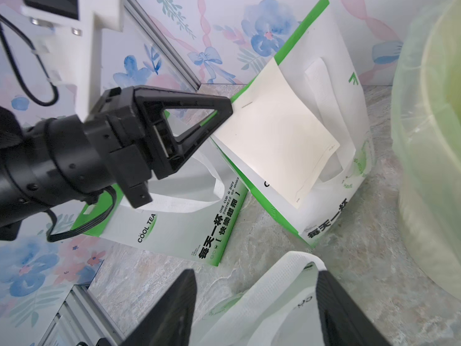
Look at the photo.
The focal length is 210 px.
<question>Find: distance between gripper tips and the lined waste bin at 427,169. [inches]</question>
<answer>4.8 in</answer>
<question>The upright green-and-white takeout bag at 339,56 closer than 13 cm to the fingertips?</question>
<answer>no</answer>
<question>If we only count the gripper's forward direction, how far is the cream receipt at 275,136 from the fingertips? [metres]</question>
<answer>0.152 m</answer>
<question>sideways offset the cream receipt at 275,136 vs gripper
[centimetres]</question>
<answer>1.4 cm to the right</answer>
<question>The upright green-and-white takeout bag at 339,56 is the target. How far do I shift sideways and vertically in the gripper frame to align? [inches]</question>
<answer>3.5 in to the right; 3.2 in up</answer>
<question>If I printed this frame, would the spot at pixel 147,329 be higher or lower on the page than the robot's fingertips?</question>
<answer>lower</answer>
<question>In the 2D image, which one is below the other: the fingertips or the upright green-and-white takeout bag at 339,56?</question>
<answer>the fingertips</answer>
